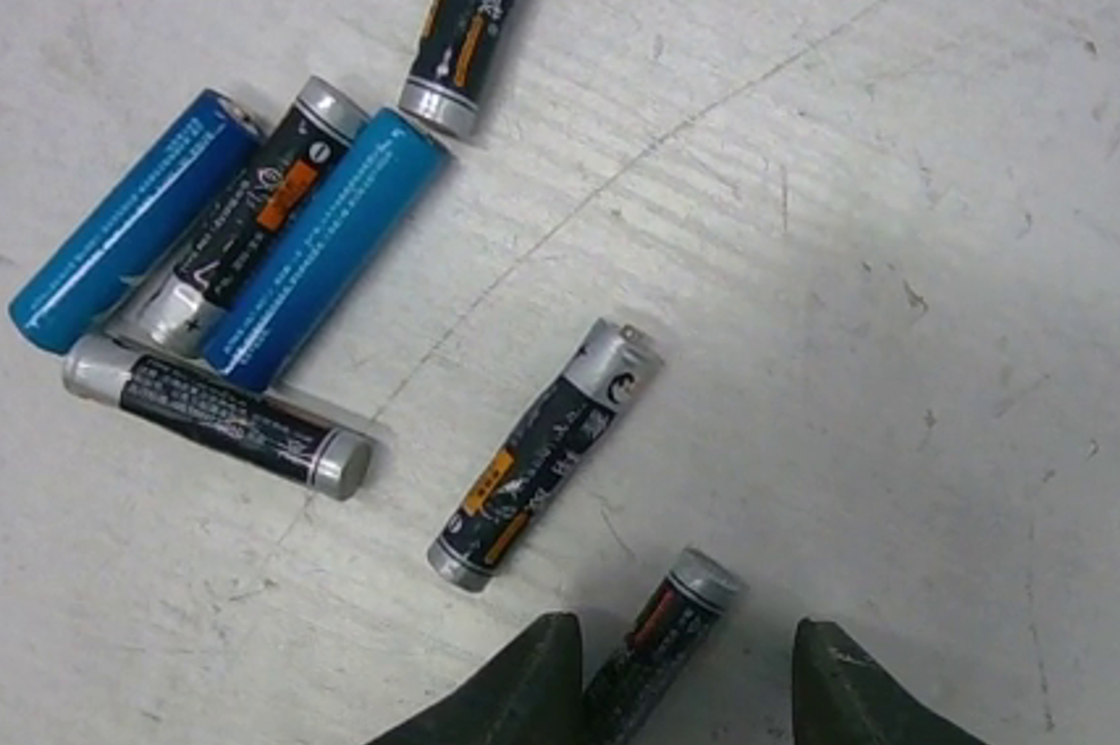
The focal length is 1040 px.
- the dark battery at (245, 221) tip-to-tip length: 4.3 cm
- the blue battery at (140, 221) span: 4.3 cm
